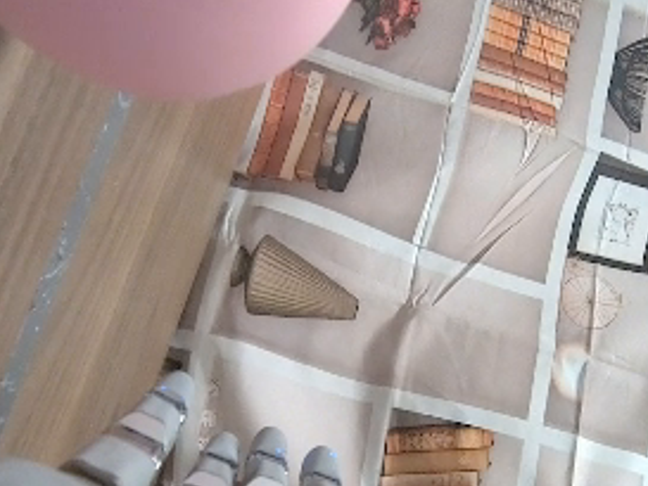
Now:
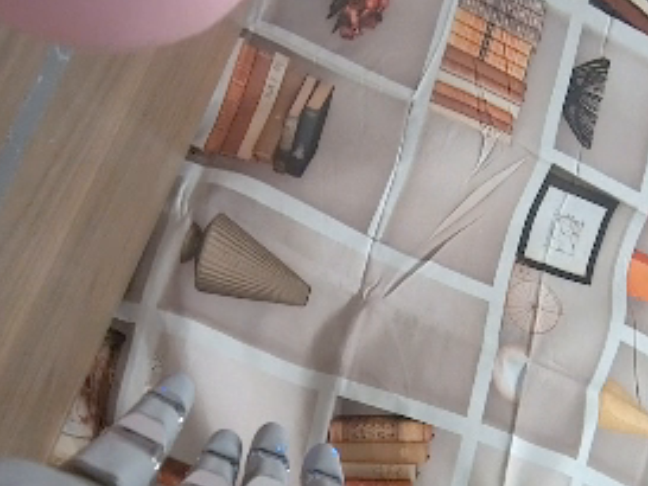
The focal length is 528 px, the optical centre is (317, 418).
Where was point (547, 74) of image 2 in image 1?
[588, 61]
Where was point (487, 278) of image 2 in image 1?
[539, 276]
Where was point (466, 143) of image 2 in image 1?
[508, 141]
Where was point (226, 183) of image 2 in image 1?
[271, 205]
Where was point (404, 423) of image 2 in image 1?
[462, 430]
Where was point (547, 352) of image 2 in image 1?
[607, 347]
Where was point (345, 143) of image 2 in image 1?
[385, 153]
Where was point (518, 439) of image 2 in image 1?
[583, 440]
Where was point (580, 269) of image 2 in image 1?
[637, 258]
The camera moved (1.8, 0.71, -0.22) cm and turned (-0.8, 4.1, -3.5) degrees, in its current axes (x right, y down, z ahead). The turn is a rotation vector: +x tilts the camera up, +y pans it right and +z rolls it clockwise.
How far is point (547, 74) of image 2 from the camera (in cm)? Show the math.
In image 1: (588, 61)
Lens distortion: small, but non-square pixels can throw off triangulation
Estimated depth ~ 62.6 cm
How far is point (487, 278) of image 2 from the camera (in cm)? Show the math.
In image 1: (539, 276)
Lens distortion: small, but non-square pixels can throw off triangulation
Estimated depth ~ 59.7 cm
